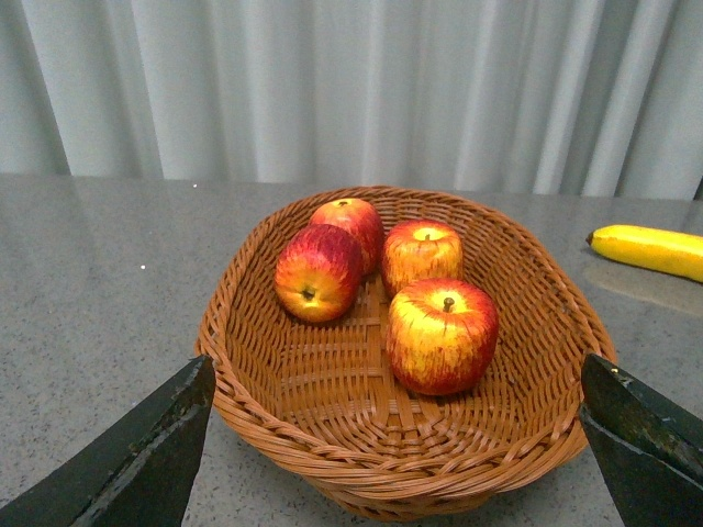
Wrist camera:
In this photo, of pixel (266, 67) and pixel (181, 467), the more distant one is pixel (266, 67).
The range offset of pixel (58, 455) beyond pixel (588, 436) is 155 millimeters.
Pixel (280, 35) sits 582 millimeters from the camera.
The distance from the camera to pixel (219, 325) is 253 millimeters.
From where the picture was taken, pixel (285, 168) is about 674 millimeters away.
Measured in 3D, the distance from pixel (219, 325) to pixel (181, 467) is 175 millimeters.
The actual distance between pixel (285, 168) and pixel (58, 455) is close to 503 millimeters.
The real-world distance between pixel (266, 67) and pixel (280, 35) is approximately 45 millimeters.
